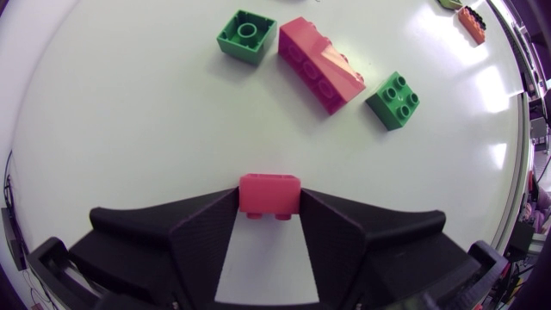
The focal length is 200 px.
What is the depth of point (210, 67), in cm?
13.9
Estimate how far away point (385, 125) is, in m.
0.130
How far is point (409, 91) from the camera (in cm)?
11.5
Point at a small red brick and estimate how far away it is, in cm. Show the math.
Location: (269, 191)
Endpoints: (268, 214), (270, 174)
Span in pixels = sqrt((270 - 268)^2 + (214 - 174)^2) = 40 px
Actual span: about 1.9 cm
Distance from the camera = focal length * actual span / span in pixels = 200 * 1.9 / 40 = 9.5 cm
